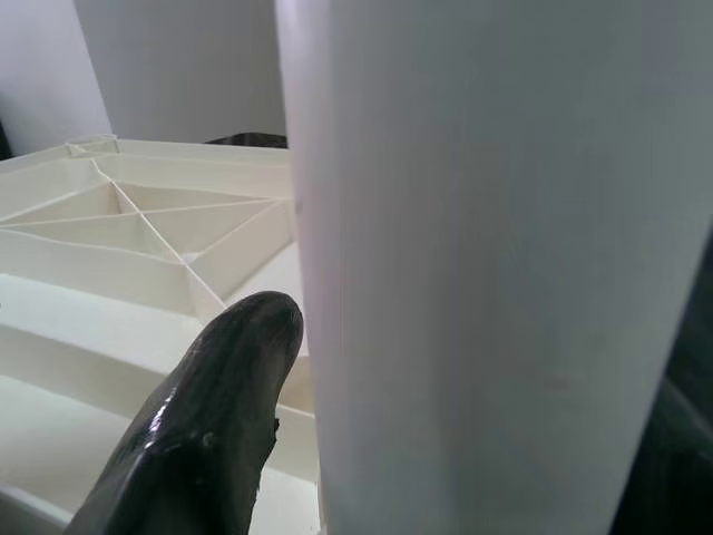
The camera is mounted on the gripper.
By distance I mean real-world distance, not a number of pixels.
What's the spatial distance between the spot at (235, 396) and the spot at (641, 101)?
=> 6.2 cm.
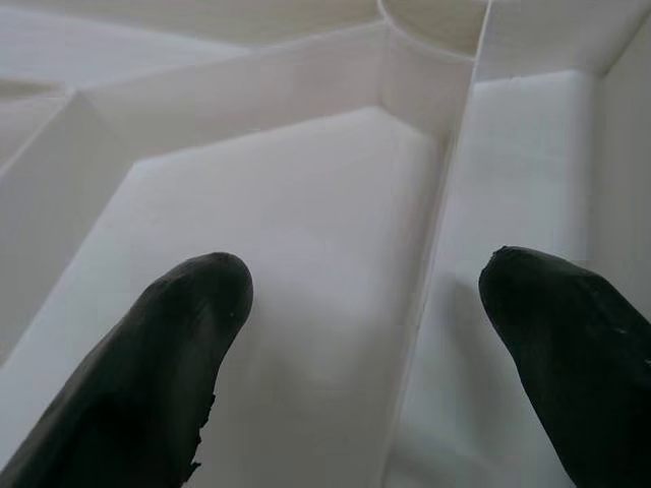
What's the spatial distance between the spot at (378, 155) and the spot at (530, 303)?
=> 8.5 cm.
